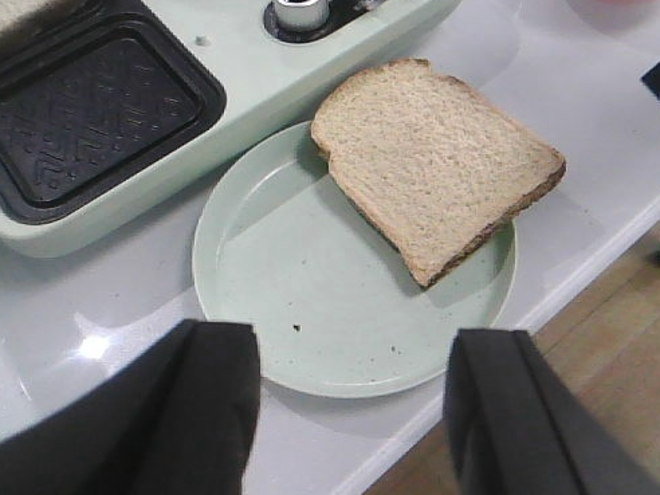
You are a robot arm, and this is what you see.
Between the point at 297,462 and the point at 189,27, the one that comes first in depth is the point at 297,462.
The estimated distance from the point at 297,462 to the point at 14,362 is 17.1 centimetres.
From the viewpoint of this photo, the point at 110,460 is 7.6 centimetres away.
The camera sees the point at 369,450 at a depth of 34.1 centimetres.
